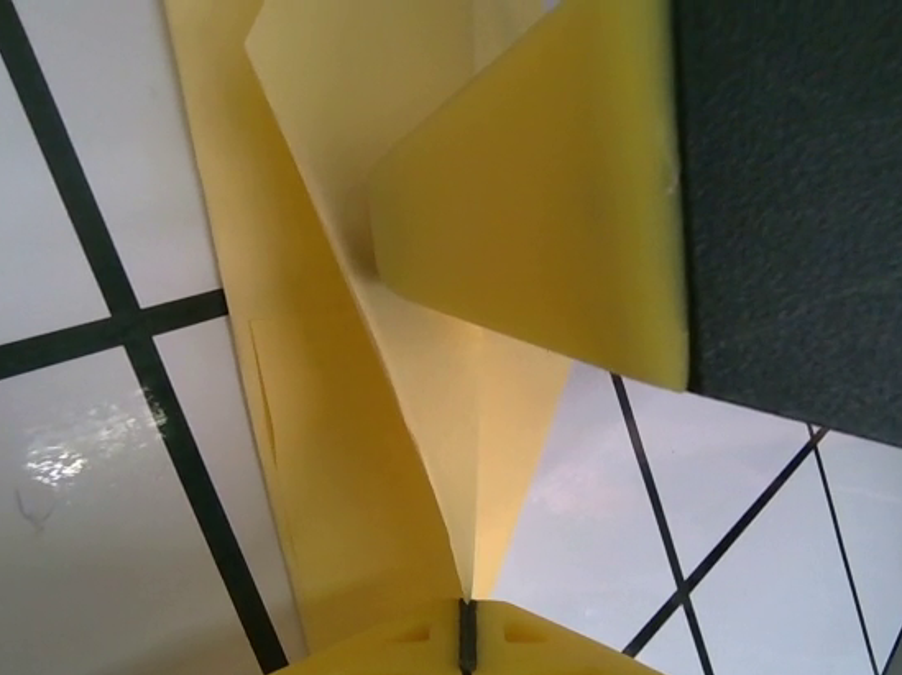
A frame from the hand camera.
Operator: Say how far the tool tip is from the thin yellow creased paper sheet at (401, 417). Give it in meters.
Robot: 0.037 m
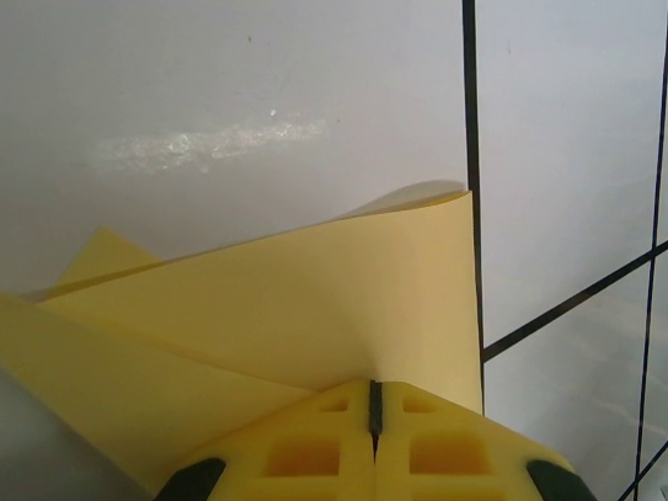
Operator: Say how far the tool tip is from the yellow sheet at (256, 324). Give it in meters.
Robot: 0.031 m
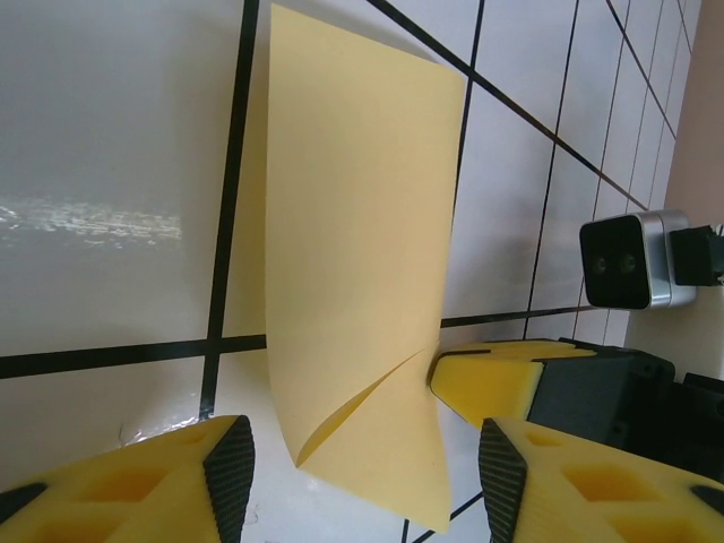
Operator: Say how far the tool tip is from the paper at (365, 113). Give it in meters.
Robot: 0.090 m
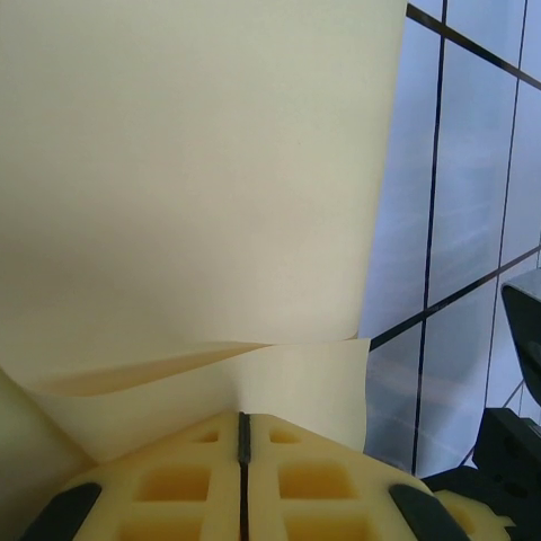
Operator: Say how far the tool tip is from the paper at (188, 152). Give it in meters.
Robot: 0.058 m
